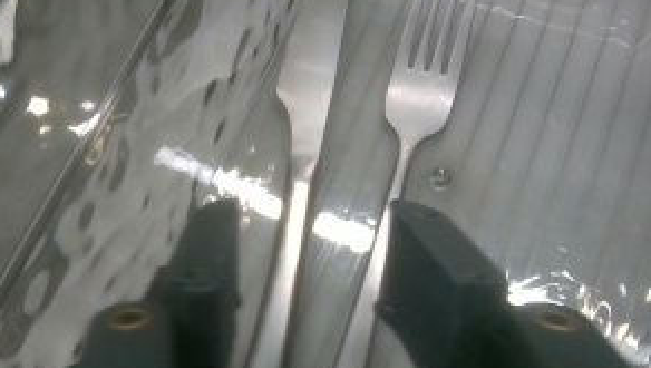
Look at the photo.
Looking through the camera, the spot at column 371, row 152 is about 17.8 cm away.
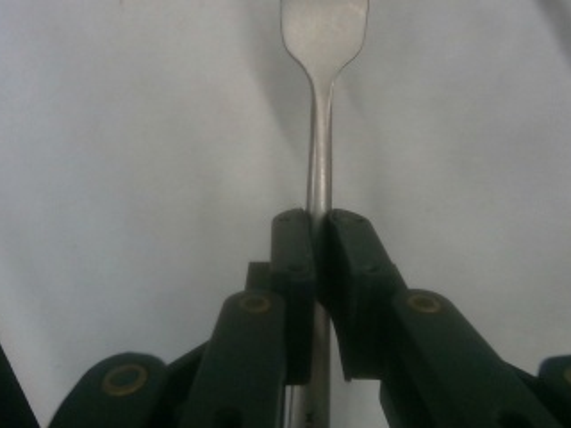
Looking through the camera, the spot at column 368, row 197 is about 13.4 cm away.
